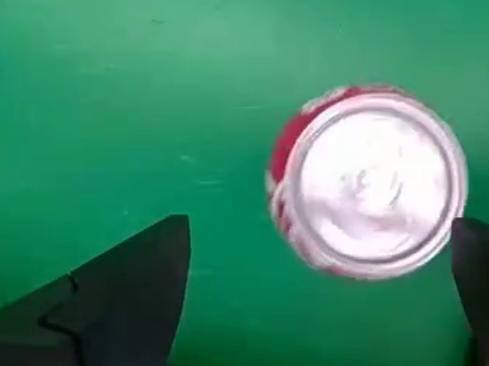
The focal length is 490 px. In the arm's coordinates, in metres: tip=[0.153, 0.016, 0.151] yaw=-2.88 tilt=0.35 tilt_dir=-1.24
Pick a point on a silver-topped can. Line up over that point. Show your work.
Silver-topped can: pixel (366, 174)
Spot straight below the gripper: (313, 217)
Gap right in the image ~ 0.016 m
Gap up in the image ~ 0.012 m
Image right, in the arm's axes = (cos(yaw), sin(yaw)) = (cos(-2.88), sin(-2.88)) = (-0.966, -0.259)
Image up, in the arm's axes = (-sin(yaw), cos(yaw)) = (0.259, -0.966)
Move = gap right * image right + gap up * image up = 0.016 * (-0.966, -0.259) + 0.012 * (0.259, -0.966) = (-0.012, -0.016) m
Goal = tip + move = (0.153, 0.016) + (-0.012, -0.016) = (0.141, 0.000) m
Length of the move = sqrt((-0.012)**2 + (-0.016)**2) = 0.02000 m
Lined up before moving (within 0.02 m)? 0.02000 >= 0.02, so no
